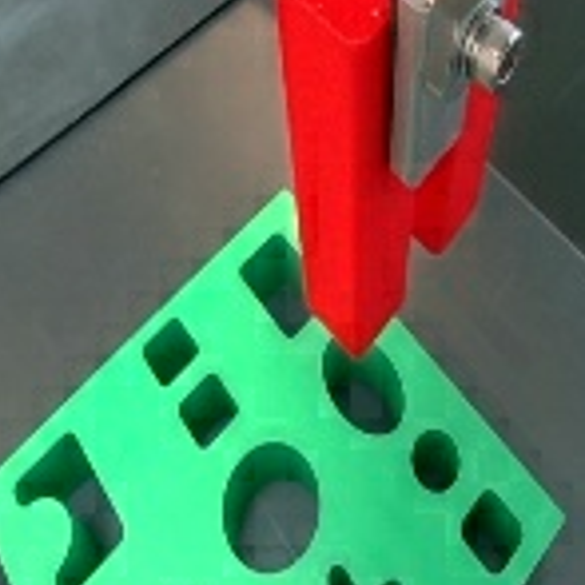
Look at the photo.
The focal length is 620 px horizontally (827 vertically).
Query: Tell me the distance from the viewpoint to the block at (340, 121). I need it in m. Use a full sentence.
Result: From the lens, the block at (340, 121) is about 0.13 meters away.
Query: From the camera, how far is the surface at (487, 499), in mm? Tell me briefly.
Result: The surface at (487, 499) sits 336 millimeters from the camera.
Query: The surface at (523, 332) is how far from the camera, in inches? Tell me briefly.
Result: The surface at (523, 332) sits 16 inches from the camera.
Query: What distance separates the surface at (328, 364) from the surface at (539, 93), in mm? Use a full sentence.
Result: The straight-line distance between the surface at (328, 364) and the surface at (539, 93) is 197 millimeters.
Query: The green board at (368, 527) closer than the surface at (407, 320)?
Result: yes
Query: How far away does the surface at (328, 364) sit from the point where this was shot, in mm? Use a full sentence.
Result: The surface at (328, 364) has a depth from the camera of 382 millimeters.
